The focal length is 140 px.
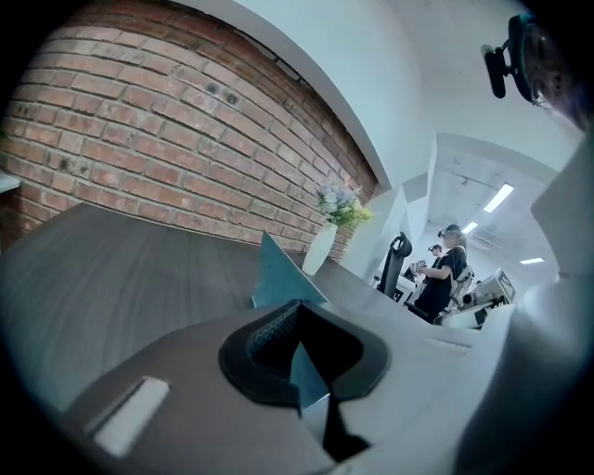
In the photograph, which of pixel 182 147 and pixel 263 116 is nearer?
pixel 182 147

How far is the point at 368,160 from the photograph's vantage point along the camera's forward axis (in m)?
0.736

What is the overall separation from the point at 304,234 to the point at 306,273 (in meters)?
0.254

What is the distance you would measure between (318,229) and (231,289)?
1.938 ft

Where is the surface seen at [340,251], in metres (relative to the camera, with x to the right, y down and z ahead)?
(0.316, 0.125, 1.023)

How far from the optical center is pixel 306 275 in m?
0.502

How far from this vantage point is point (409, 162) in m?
0.824

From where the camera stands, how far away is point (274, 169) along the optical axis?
49.1cm

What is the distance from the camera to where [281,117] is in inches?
16.55

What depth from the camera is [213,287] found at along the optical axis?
0.241m

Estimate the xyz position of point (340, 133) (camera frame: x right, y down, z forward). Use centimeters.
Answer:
(21.1, -51.3, 59.7)

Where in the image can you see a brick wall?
(140, 121)

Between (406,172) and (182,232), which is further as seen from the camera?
(406,172)

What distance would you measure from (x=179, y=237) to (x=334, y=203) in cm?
47.7

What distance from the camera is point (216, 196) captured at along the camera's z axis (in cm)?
40.9

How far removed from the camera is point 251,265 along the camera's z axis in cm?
39.3

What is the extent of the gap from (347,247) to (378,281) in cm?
73.2

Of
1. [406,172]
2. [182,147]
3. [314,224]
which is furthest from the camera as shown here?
[406,172]
